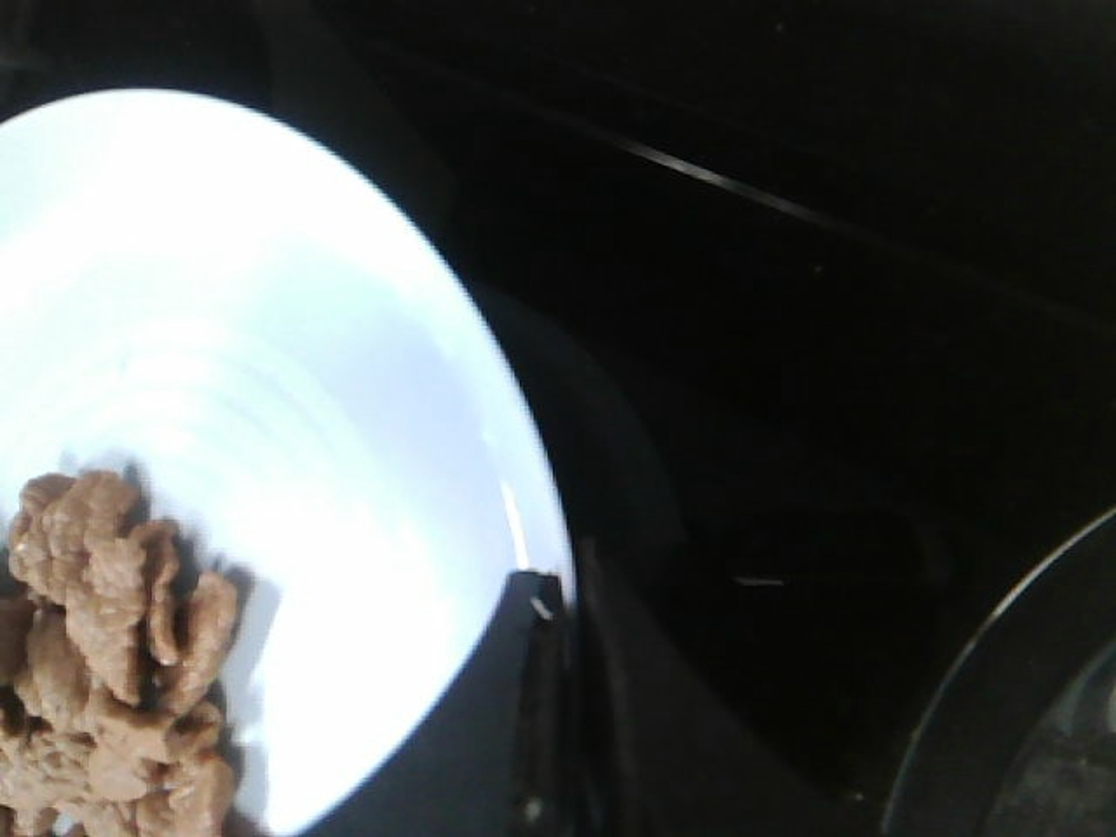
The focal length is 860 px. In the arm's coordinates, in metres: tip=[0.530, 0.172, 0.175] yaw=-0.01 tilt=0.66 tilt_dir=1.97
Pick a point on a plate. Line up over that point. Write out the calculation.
Plate: at (234, 330)
Where the gripper would land: (650, 625)
Error right in the image: about -0.062 m
Error up in the image: about 0.051 m
Image right, in the arm's axes = (cos(yaw), sin(yaw)) = (cos(-0.01), sin(-0.01)) = (1.000, -0.010)
Image up, in the arm's axes = (-sin(yaw), cos(yaw)) = (0.010, 1.000)
Move = error right * image right + error up * image up = -0.062 * (1.000, -0.010) + 0.051 * (0.010, 1.000) = (-0.061, 0.052) m
Goal = tip + move = (0.530, 0.172) + (-0.061, 0.052) = (0.469, 0.224) m
Distance to move = sqrt((-0.061)^2 + 0.052^2) = 0.080 m
Already lined up (within 0.02 m)? 0.080 >= 0.02, so no
